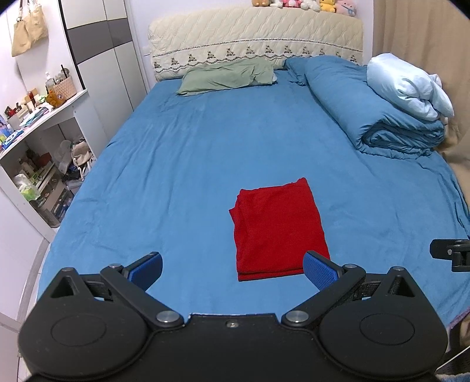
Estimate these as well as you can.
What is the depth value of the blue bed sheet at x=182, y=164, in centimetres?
77.2 centimetres.

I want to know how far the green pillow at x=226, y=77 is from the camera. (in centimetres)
Somewhere near 126.0 centimetres.

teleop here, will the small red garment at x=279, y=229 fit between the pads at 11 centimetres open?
No

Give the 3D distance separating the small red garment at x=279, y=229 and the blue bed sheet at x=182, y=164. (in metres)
They're about 0.434 metres apart.

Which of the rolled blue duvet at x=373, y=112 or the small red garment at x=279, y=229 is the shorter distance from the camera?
That would be the small red garment.

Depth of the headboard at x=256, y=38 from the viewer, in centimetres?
Around 134.2 centimetres.

